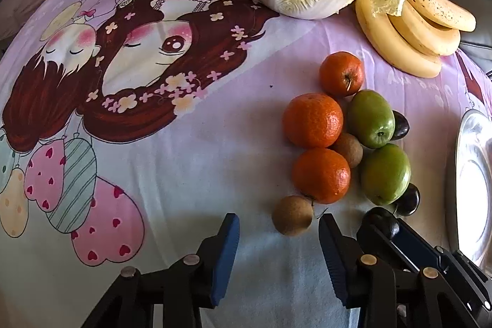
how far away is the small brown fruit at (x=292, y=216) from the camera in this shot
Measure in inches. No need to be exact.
approximately 5 inches
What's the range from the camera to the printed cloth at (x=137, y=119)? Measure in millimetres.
approximately 131 millimetres
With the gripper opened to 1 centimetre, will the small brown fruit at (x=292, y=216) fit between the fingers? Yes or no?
no
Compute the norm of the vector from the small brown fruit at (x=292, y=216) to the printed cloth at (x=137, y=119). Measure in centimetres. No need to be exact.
approximately 13 centimetres
